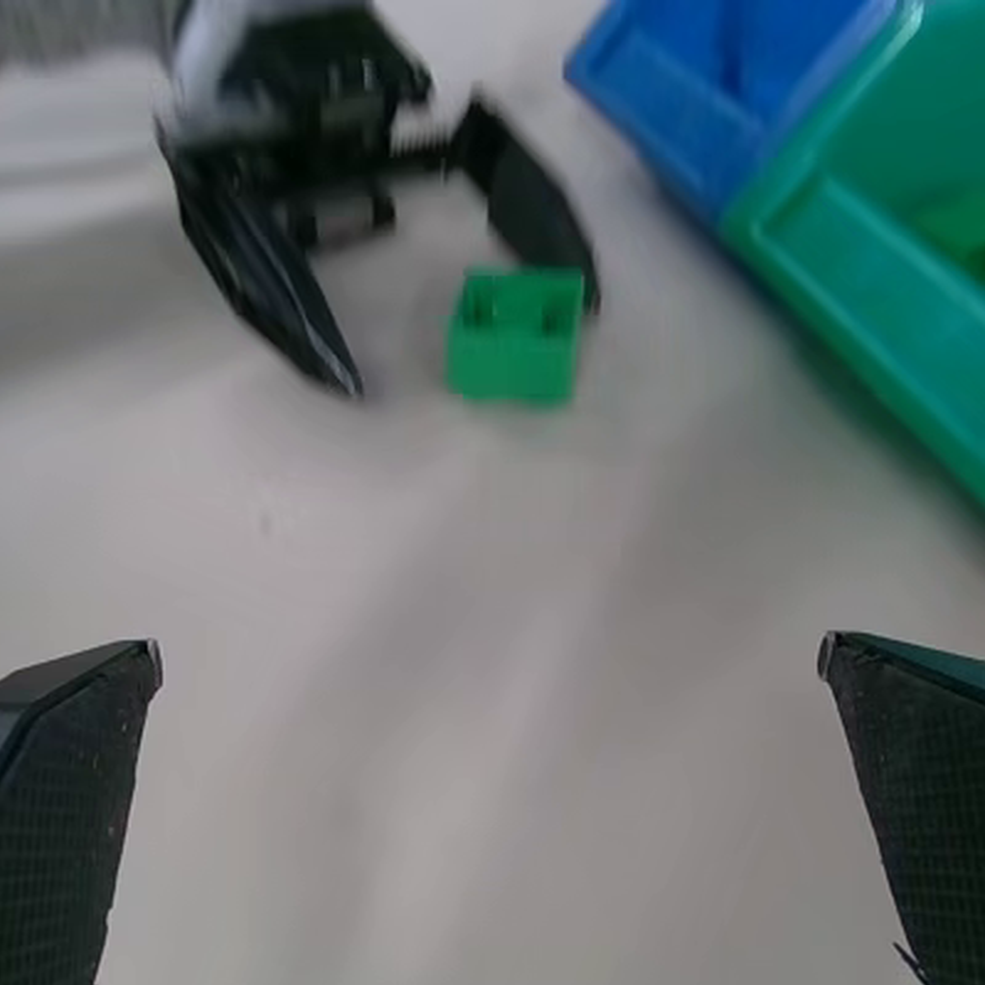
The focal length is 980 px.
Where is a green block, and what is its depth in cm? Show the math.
Position in the image: (515, 331)
Opposite edges: (510, 401), (519, 270)
Apparent size = √((519 − 510)² + (401 − 270)²) = 131 px
Physical size ≈ 3.4 cm
Distance = focal length × physical size / apparent size = 980 × 3.4 / 131 = 25.4 cm
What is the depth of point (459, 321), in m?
0.244
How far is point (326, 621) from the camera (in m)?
0.214
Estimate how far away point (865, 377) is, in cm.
23.8
